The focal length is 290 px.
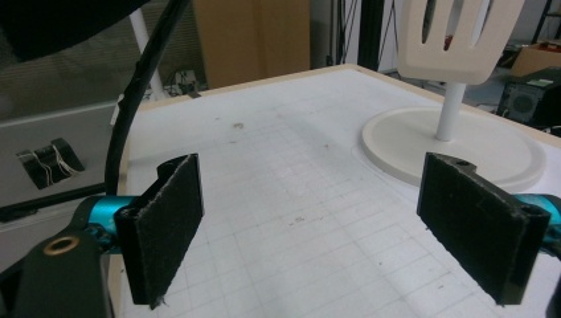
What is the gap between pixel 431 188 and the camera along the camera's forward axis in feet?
0.306

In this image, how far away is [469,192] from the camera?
0.076 m

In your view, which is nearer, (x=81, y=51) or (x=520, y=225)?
(x=520, y=225)

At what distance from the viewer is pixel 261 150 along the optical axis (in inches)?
15.74

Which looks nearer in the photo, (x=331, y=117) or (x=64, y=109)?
(x=331, y=117)

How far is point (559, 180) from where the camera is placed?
0.996ft

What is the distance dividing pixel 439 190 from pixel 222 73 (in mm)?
1773

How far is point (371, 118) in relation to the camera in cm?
43.6

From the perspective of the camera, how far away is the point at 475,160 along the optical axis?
12.83 inches

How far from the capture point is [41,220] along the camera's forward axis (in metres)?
1.299

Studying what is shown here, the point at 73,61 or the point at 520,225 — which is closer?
the point at 520,225

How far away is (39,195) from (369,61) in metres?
1.817

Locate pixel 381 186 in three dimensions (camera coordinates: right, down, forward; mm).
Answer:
(112, 31, 317)

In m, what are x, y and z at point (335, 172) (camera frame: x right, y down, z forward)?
(0.066, 0.017, 0.344)

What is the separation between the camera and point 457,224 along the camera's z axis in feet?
0.267

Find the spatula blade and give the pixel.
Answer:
(457, 36)

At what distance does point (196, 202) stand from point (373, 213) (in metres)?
0.225

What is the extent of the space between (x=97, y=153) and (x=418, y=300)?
2.013 meters
